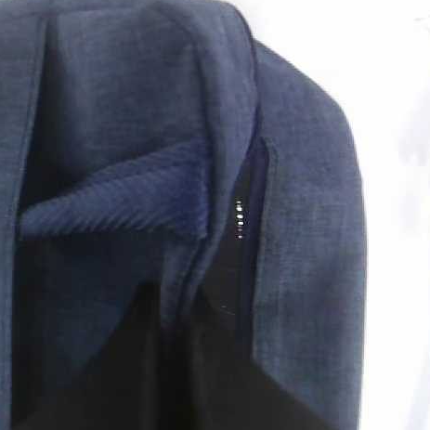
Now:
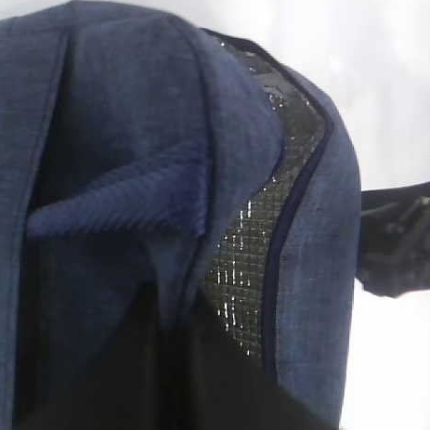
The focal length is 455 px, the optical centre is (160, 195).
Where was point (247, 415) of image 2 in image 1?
on the gripper
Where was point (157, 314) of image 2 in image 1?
on the gripper
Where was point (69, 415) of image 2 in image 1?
on the gripper
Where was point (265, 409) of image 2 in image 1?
on the gripper
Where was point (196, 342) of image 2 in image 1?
on the gripper
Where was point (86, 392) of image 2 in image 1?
on the gripper
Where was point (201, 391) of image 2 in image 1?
on the gripper
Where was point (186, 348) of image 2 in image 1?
on the gripper
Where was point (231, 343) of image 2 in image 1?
on the gripper
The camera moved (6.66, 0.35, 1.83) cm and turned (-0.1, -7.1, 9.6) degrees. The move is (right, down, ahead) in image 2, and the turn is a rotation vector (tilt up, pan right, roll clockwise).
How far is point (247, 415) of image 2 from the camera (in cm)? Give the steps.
In image 1: it moves with the camera, so can't triangulate
Depth by eye ~ 6.5 cm
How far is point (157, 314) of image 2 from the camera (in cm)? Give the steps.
In image 1: it moves with the camera, so can't triangulate
Depth by eye ~ 9.8 cm
